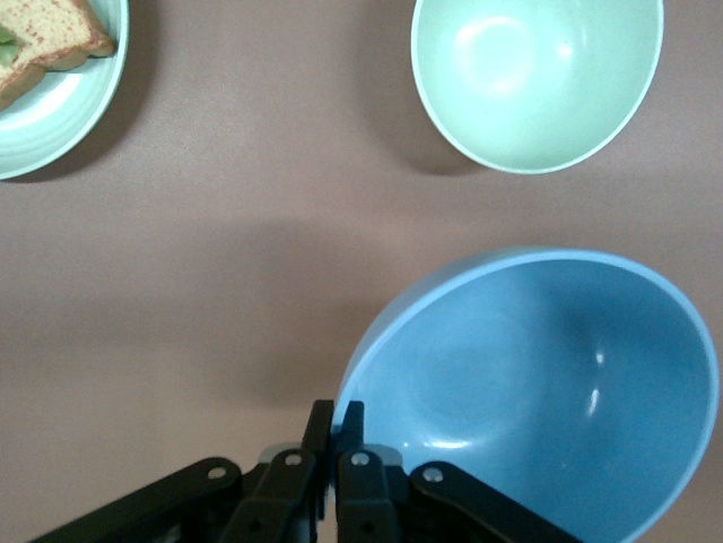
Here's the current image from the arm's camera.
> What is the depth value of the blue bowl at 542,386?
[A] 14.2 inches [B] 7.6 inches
[B]
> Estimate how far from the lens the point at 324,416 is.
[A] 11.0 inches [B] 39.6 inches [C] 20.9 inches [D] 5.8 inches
[D]
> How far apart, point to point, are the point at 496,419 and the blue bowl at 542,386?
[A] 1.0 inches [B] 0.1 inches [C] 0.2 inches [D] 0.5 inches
[A]
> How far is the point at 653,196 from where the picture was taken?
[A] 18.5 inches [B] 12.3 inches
[B]
